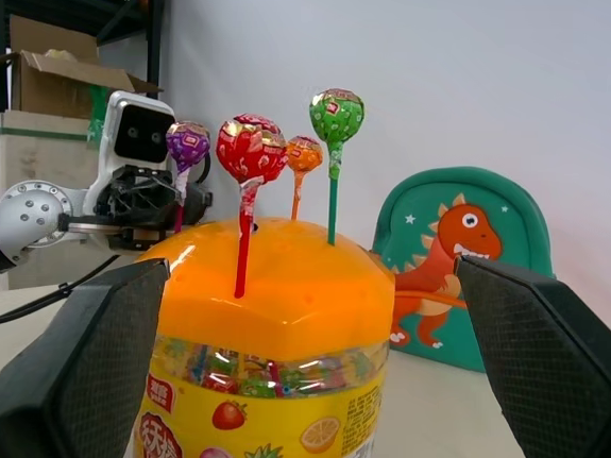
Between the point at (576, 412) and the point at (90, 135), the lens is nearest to the point at (576, 412).
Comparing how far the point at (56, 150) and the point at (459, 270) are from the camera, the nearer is the point at (459, 270).
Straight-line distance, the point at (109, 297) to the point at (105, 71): 1.17 meters.
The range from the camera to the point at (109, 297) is 0.07 meters.
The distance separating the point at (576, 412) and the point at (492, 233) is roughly 0.52 meters.
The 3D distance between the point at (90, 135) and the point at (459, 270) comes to 1.16 meters.
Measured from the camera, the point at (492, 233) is 0.54 meters away.
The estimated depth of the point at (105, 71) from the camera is 1.06 meters.
